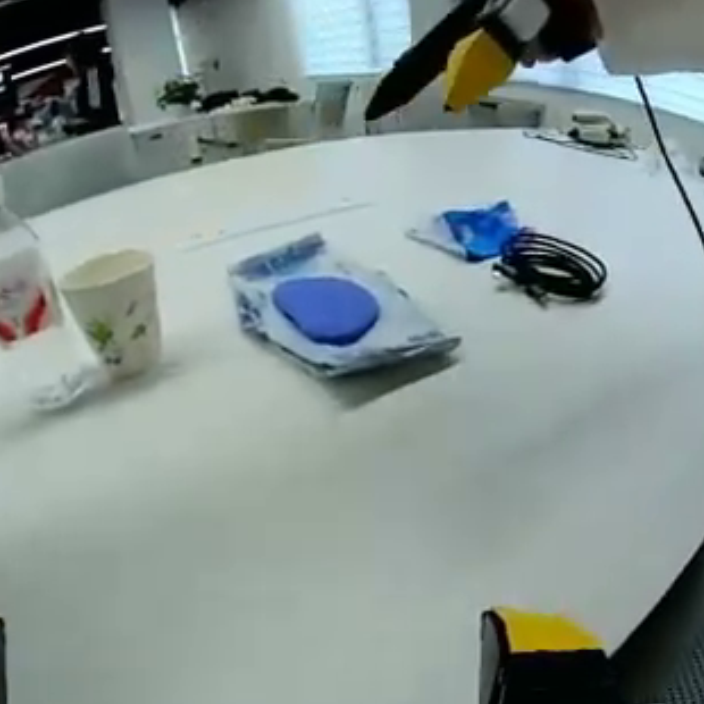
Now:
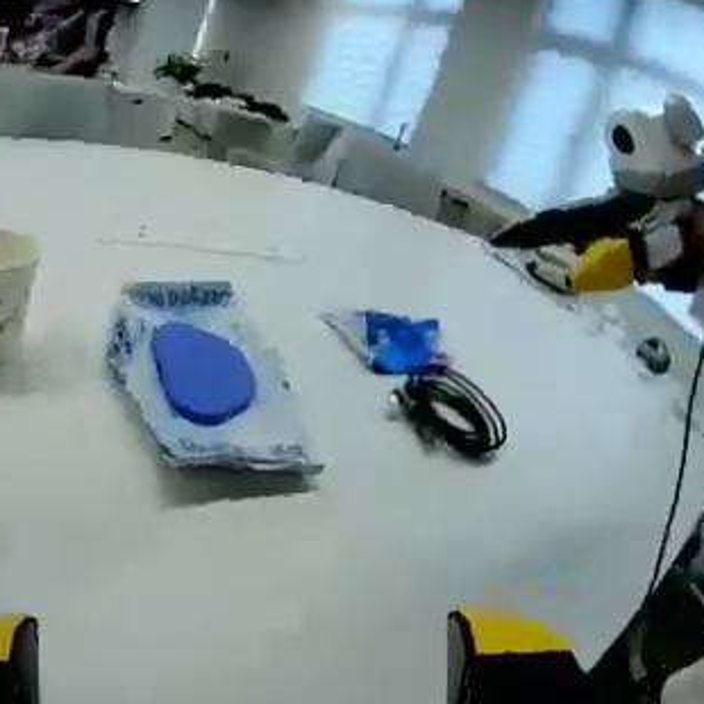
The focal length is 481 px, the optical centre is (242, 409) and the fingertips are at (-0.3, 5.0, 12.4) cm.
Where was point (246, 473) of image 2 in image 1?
[399, 364]
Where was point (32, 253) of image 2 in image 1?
[147, 259]
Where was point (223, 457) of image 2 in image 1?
[376, 356]
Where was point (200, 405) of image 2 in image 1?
[337, 329]
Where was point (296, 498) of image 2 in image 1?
[445, 373]
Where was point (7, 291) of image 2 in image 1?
[139, 293]
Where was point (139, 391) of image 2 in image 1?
[281, 338]
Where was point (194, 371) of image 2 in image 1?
[320, 308]
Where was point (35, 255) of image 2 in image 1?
[149, 261]
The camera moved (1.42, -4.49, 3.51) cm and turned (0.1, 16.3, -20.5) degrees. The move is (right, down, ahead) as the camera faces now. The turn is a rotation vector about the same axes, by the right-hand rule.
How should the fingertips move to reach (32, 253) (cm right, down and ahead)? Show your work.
In image 1: (147, 259)
Lens distortion: too large to triangulate
Estimated depth ≈ 27.9 cm
Right of the camera ≈ -13.6 cm
Down from the camera ≈ -10.1 cm
From the fingertips = (right, down, depth) - fingertips = (-13.6, -10.1, 27.9) - (-0.3, 5.0, 12.4) = (-13.3, -15.1, 15.5) cm
Between the fingers? no
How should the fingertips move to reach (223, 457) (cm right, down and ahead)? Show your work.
In image 1: (376, 356)
Lens distortion: small
Corrected for the turn = (376, 356) rotated by (-0.1, -16.3, 20.5) degrees = (248, 383)
Disparity in y = 383 - 457 = -74 px
Pixels from centre = 383 - 409 = -26 px
Depth = (focal length · move down - pixels from centre · move ahead) / disparity = (481 · (-4.49) - (-26) · 3.51) / (-74) = (-2159.69 - (-91.26)) / (-74) = -2068.43 / (-74) = 28.0 cm
Right of the camera = (x - centre x) · depth / focal length = (223 - 242) · 28.0 / 481 = -1.1 cm
Down from the camera = (y - centre y) · depth / focal length = (457 - 409) · 28.0 / 481 = 2.8 cm
From the fingertips = (right, down, depth) - fingertips = (-1.1, 2.8, 28.0) - (-0.3, 5.0, 12.4) = (-0.8, -2.2, 15.6) cm
Between the fingers? no
